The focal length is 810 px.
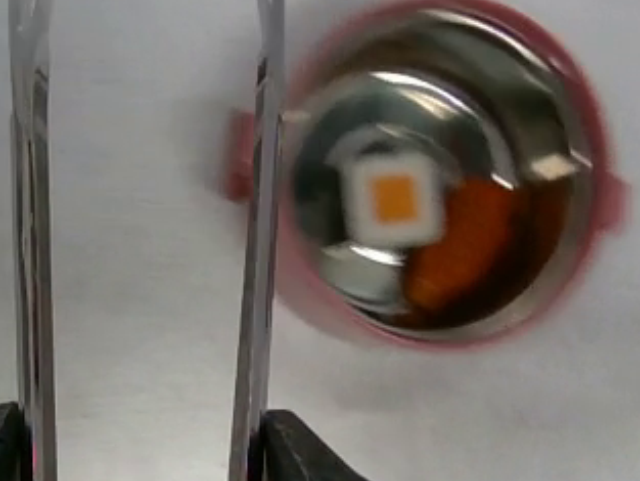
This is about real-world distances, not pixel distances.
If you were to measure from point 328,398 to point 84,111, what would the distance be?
0.576 ft

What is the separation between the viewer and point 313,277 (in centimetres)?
32.4

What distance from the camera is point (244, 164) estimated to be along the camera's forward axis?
1.252ft

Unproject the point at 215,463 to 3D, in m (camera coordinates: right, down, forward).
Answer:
(-0.048, 0.104, 0.365)

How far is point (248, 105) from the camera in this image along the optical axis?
0.39m

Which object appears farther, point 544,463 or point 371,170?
point 544,463

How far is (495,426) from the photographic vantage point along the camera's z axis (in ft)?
1.33

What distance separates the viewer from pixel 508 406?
1.344ft

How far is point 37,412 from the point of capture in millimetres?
343

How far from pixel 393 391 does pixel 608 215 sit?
0.12 meters

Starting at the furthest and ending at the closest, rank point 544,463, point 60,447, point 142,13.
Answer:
1. point 544,463
2. point 142,13
3. point 60,447

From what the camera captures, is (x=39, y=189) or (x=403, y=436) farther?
(x=403, y=436)

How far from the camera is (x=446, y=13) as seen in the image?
1.144 feet

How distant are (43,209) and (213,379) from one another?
0.363ft

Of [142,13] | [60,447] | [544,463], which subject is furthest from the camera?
[544,463]

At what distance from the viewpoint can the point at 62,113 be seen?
0.36 metres

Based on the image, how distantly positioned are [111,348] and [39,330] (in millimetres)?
34

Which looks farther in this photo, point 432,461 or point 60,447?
point 432,461

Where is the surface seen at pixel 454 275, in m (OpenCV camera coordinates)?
(0.059, 0.016, 0.377)

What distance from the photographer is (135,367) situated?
1.178 feet

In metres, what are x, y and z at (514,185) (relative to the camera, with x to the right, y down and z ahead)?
(0.086, -0.024, 0.392)

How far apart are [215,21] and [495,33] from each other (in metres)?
0.12

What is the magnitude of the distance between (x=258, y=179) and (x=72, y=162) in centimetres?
8.6
